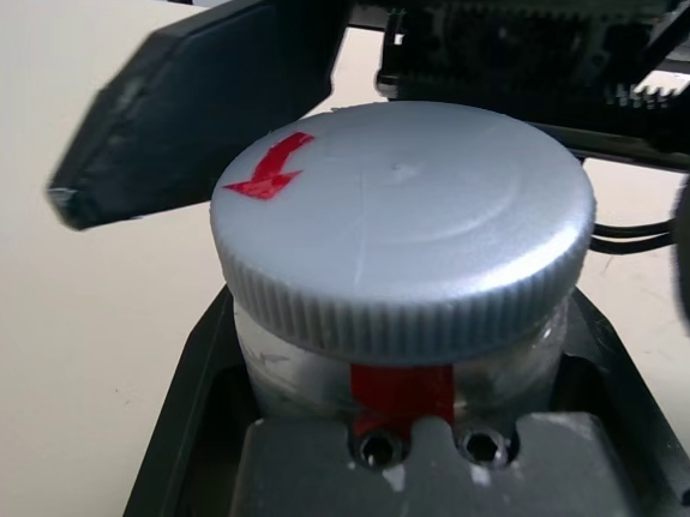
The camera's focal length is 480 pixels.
Q1. Would a robot be mistaken if it reported that the red arrow appears right of the grey cap located at 405,232 in the camera image? Return JSON.
A1. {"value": "yes"}

Q2. In a horizontally flipped copy of this image, which side of the grey cap located at 405,232 would the red arrow be on, left or right? Return JSON.
A2. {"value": "right"}

